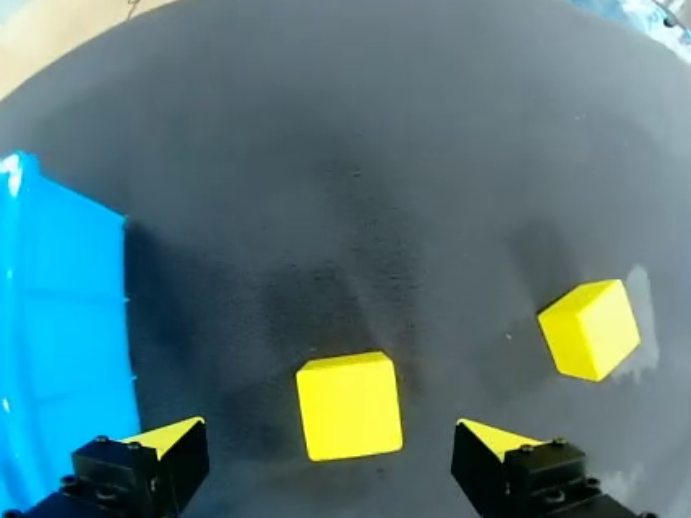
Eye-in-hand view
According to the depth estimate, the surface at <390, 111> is 148 mm from the camera.
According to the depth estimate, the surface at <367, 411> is 97 mm from the camera.
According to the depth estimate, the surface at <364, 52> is 155 mm from the camera.
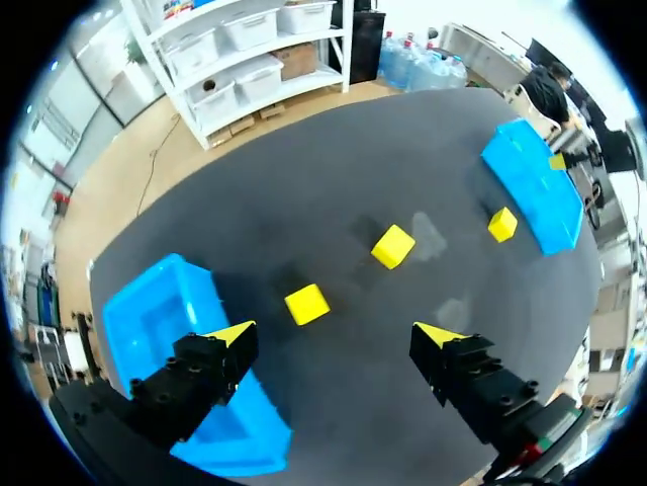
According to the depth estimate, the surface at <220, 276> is 225 mm from the camera.
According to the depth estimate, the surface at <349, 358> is 204 mm from the camera.
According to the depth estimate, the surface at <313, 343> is 208 mm from the camera.
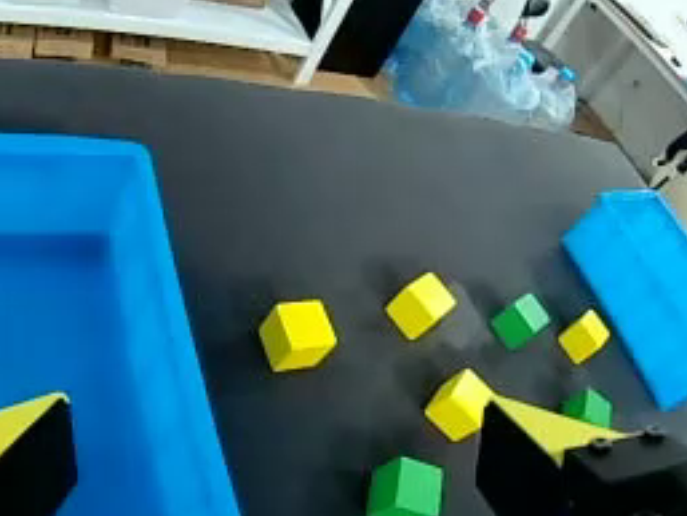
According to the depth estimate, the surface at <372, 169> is 490 mm from the camera.
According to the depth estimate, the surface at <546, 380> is 436 mm from the camera.
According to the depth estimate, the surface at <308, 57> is 1801 mm from the camera.
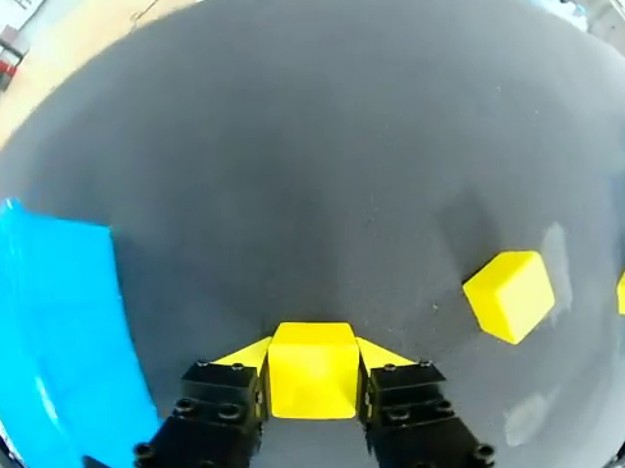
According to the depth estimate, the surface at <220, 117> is 126 mm from the camera.
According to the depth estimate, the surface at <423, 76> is 124 mm from the camera.
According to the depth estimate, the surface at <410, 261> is 119 mm from the camera.
